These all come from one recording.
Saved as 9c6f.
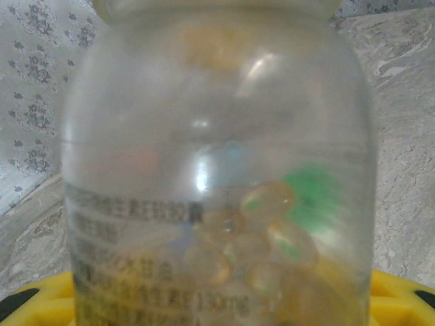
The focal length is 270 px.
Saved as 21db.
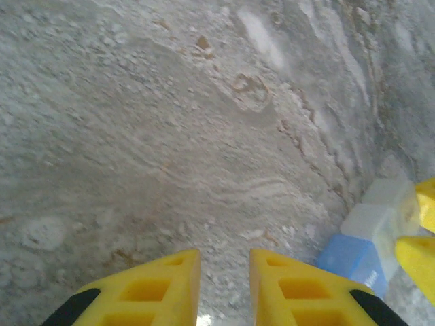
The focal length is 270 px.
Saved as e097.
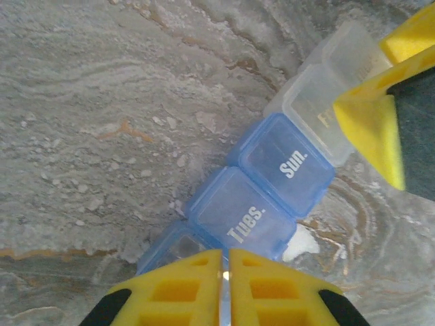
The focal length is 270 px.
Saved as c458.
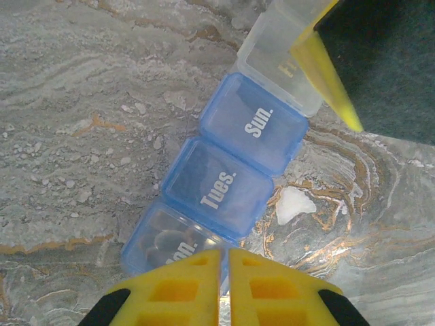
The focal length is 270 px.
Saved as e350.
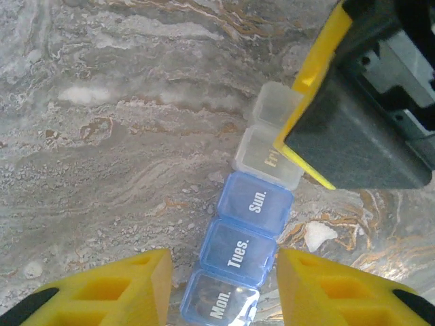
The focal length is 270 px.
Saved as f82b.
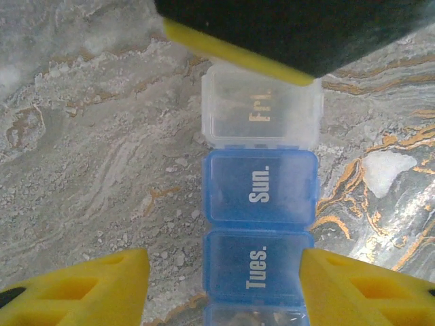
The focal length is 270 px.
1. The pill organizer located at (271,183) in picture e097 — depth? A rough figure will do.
105 mm
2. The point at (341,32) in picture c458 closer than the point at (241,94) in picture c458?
Yes
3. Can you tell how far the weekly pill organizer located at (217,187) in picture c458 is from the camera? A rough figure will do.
103 mm
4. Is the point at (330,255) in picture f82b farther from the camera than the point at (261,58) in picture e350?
No
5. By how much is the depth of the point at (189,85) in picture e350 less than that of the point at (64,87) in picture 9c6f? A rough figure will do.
350 mm
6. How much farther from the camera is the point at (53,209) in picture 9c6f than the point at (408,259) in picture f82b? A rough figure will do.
327 mm
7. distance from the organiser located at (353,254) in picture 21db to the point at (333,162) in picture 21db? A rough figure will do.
53 mm
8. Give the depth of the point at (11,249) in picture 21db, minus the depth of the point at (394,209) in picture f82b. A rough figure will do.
-39 mm
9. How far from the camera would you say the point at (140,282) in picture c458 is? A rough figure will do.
67 mm
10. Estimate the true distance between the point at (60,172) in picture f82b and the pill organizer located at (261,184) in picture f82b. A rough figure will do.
94 mm
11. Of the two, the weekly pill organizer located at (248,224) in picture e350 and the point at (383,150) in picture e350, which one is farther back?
The weekly pill organizer located at (248,224) in picture e350
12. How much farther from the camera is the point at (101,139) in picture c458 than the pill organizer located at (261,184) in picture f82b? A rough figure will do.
21 mm
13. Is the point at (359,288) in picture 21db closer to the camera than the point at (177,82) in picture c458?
Yes
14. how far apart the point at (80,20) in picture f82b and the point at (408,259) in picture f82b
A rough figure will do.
175 mm
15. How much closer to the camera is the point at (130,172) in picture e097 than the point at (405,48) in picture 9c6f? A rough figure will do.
314 mm
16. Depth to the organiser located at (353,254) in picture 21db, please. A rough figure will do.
142 mm
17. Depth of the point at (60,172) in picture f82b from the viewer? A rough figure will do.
123 mm
